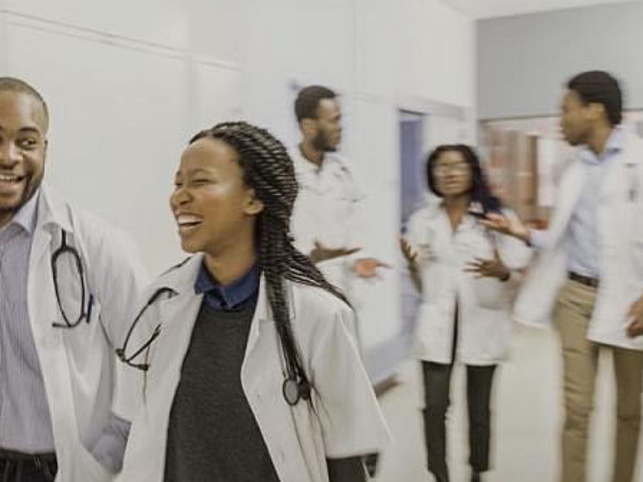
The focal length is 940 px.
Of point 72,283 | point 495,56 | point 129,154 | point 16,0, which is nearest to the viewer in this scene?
point 72,283

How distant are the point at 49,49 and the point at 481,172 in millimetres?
1996

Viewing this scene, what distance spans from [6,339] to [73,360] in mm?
163

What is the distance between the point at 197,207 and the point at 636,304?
2.42 m

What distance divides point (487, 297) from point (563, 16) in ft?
23.1

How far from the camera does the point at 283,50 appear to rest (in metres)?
5.62

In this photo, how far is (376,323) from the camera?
7344 millimetres

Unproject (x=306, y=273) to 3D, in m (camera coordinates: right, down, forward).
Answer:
(-0.03, 0.07, 1.88)

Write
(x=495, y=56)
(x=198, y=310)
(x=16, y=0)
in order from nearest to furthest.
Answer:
(x=198, y=310), (x=16, y=0), (x=495, y=56)

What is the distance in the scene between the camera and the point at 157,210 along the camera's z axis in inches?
169

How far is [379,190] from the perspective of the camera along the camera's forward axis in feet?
24.7

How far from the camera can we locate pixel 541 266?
4.05 meters

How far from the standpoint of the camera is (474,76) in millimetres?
10826

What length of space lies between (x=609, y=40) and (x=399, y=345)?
181 inches

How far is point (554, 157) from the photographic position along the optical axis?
642 inches

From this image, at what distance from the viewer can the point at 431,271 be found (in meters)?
4.37

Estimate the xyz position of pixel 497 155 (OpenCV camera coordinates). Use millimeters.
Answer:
(2014, -976, 11224)

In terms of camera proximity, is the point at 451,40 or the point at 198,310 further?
the point at 451,40

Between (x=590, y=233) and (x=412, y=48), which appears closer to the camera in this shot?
(x=590, y=233)

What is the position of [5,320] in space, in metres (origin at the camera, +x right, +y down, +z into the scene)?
(-0.73, 0.18, 2.12)

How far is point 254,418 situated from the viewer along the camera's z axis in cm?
170

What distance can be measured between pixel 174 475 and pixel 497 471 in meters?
3.73

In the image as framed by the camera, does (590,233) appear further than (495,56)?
No
